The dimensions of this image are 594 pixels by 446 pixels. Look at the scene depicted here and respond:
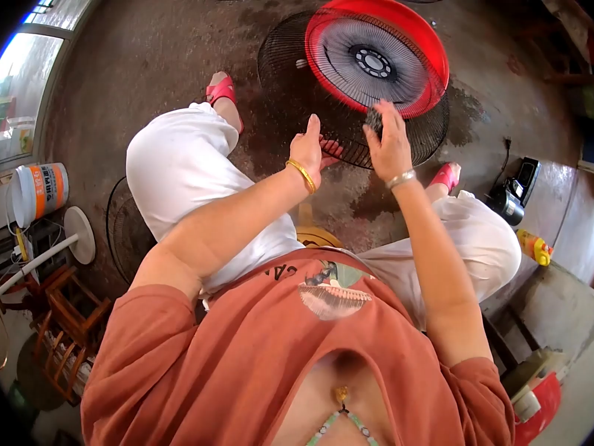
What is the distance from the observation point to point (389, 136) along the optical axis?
32.0 cm

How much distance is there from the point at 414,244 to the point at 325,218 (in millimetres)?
460

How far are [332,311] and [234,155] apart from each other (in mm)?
620

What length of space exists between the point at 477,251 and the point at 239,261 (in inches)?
15.97

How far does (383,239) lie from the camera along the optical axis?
0.78 meters

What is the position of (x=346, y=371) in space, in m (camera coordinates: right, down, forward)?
(0.047, 0.148, 0.189)

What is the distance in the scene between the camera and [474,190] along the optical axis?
0.69 meters

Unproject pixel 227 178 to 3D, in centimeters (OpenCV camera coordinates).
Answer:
(-10.9, -6.8, 33.9)

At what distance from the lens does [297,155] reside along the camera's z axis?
33.1 centimetres

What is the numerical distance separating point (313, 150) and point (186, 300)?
0.27 meters

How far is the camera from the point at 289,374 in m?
0.15

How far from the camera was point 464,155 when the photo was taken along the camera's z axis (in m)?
0.67

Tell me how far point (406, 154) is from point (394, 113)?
0.08 meters

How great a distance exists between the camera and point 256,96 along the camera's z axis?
2.107 feet

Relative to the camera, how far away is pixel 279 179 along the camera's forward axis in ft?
1.02

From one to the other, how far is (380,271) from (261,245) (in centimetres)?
23.3

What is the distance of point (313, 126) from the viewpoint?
1.140 ft

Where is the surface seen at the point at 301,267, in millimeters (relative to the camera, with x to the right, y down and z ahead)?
(7, 61, 310)
